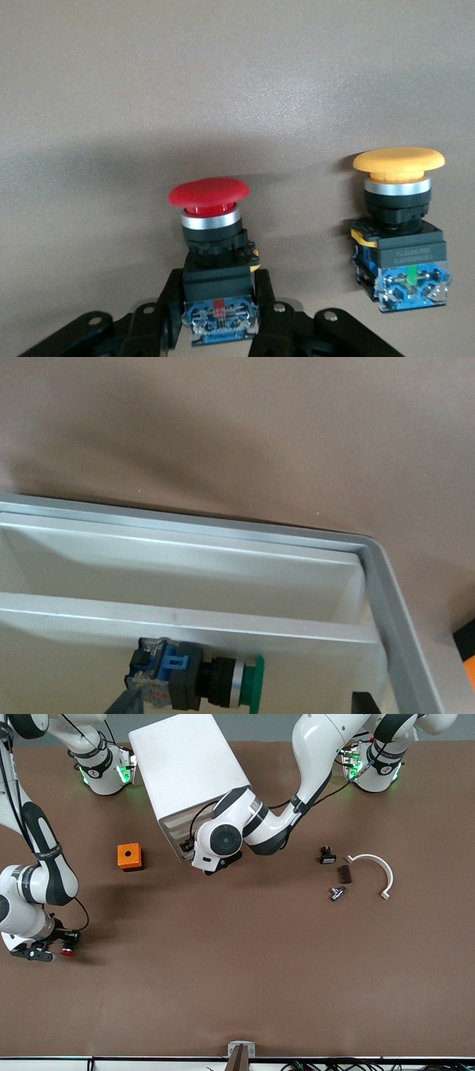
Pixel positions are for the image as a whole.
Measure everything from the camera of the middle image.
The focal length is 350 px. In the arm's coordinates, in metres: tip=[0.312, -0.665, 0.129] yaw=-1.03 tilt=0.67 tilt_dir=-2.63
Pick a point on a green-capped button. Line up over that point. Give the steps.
Green-capped button: pixel (249, 685)
Spot straight below the gripper: (247, 711)
Gap right in the image ≈ -0.002 m
Gap up in the image ≈ -0.028 m, ignoring height (the point only appears above the landing spot because of the viewpoint)
Image right, in the arm's axes = (cos(yaw), sin(yaw)) = (cos(-1.03), sin(-1.03)) = (0.515, -0.857)
Image up, in the arm's axes = (-sin(yaw), cos(yaw)) = (0.857, 0.515)
Move = gap right × image right + gap up × image up = -0.002 × (0.515, -0.857) + (-0.028) × (0.857, 0.515) = (-0.025, -0.013) m
Goal = tip + move = (0.312, -0.665) + (-0.025, -0.013) = (0.287, -0.678) m
Distance to move = √((-0.025)² + (-0.013)²) = 0.028 m
Lined up before moving (within 0.02 m)? 0.028 ≥ 0.02, so no
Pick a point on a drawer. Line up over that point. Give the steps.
Drawer: pixel (390, 620)
Spot straight below the gripper: (247, 711)
Gap right in the image ≈ 0.082 m
Gap up in the image ≈ -0.009 m, ignoring height (the point only appears above the landing spot because of the viewpoint)
Image right, in the arm's axes = (cos(yaw), sin(yaw)) = (cos(-1.03), sin(-1.03)) = (0.515, -0.857)
Image up, in the arm's axes = (-sin(yaw), cos(yaw)) = (0.857, 0.515)
Move = gap right × image right + gap up × image up = 0.082 × (0.515, -0.857) + (-0.009) × (0.857, 0.515) = (0.035, -0.075) m
Goal = tip + move = (0.312, -0.665) + (0.035, -0.075) = (0.347, -0.740) m
Distance to move = √(0.035² + (-0.075)²) = 0.083 m
Lined up before moving (within 0.02 m)? 0.083 ≥ 0.02, so no
